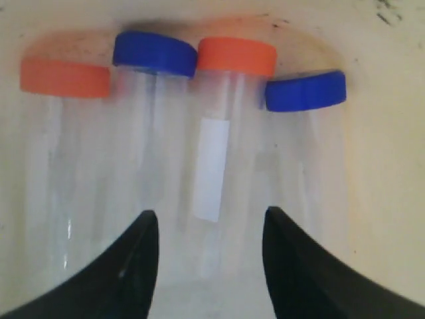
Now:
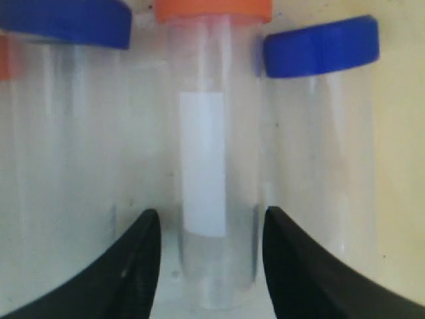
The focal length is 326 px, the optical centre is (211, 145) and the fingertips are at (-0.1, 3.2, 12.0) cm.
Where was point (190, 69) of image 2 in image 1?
[212, 103]
